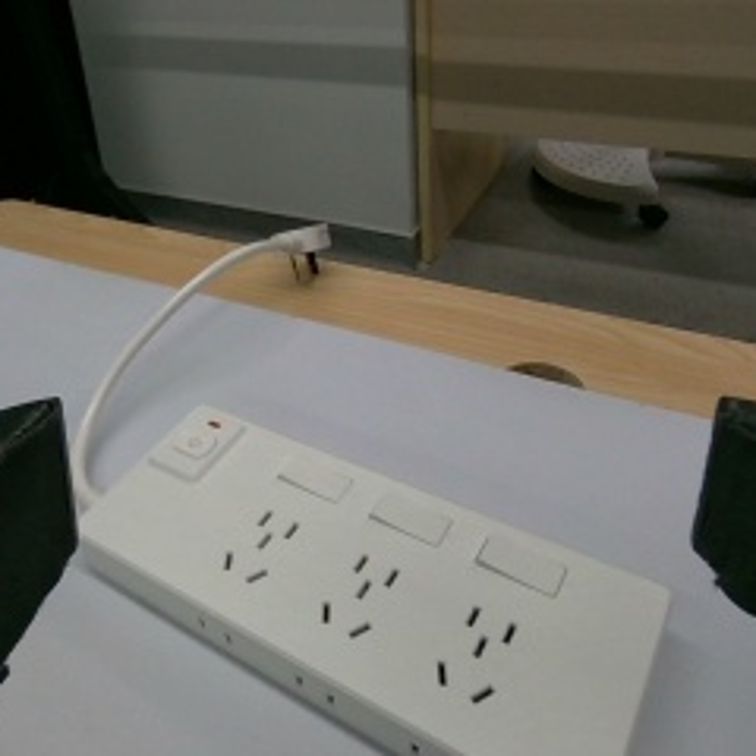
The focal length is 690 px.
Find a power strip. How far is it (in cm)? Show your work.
Location: (366, 606)
Edges: (96, 498), (634, 712)
Apparent size = sqrt((634 - 96)^2 + (712 - 498)^2) = 579 px
Actual size ≈ 21.2 cm
Distance = focal length * actual size / apparent size = 690 * 21.2 / 579 = 25.3 cm
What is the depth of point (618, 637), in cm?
21.9
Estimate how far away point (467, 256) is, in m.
1.610
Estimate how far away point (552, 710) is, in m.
0.204
